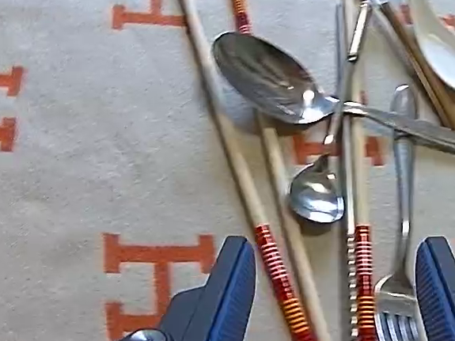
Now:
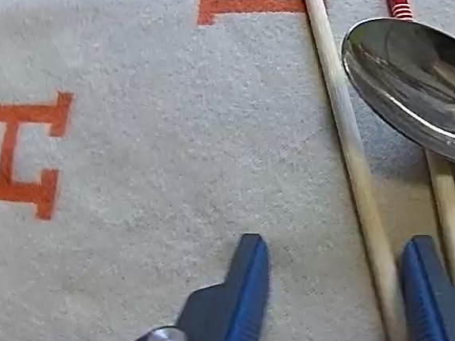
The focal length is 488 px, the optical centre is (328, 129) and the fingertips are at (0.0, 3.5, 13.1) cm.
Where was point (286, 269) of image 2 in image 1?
[174, 180]
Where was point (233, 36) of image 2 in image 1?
[136, 38]
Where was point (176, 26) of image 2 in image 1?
[97, 28]
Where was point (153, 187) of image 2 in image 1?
[86, 130]
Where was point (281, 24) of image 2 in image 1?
[167, 33]
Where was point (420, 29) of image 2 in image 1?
[258, 41]
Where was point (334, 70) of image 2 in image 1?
[206, 61]
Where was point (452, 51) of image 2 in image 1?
[277, 55]
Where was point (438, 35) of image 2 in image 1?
[269, 45]
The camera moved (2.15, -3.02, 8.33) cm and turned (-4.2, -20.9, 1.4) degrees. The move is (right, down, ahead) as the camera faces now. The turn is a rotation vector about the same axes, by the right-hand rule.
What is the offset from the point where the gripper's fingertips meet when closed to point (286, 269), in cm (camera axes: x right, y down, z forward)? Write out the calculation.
Same point in image 1: (174, 180)
Lens distortion: small
Without the rotation = (174, 180) rotated by (4.2, 20.9, -1.4) degrees = (358, 144)
Shift in y = 144 - 269 = -125 px
Pixels from centre = 144 - 129 = 15 px
Depth = (focal length · move down - pixels from centre · move ahead) / shift = (488 · (-3.02) - 15 · 8.33) / (-125) = (-1473.76 - 124.95) / (-125) = -1598.71 / (-125) = 12.8 cm
Right of the camera = (x - centre x) · depth / focal length = (286 - 328) · 12.8 / 488 = -1.1 cm
Down from the camera = (y - centre y) · depth / focal length = (269 - 129) · 12.8 / 488 = 3.7 cm
From the fingertips = (right, down, depth) - fingertips = (-1.1, 3.7, 12.8) - (0.0, 3.5, 13.1) = (-1.1, 0.2, -0.3) cm
Would the fingertips close on that exact spot? yes
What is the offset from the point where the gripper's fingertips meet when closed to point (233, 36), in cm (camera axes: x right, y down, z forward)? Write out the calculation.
Same point in image 1: (136, 38)
Lens distortion: too large to triangulate
Depth by eye ≈ 15.9 cm
Right of the camera = (x - centre x) · depth / focal length = (233 - 328) · 15.9 / 488 = -3.1 cm
Down from the camera = (y - centre y) · depth / focal length = (36 - 129) · 15.9 / 488 = -3.0 cm
From the fingertips = (right, down, depth) - fingertips = (-3.1, -3.0, 15.9) - (0.0, 3.5, 13.1) = (-3.1, -6.5, 2.8) cm
Would the fingertips close on that exact spot? no
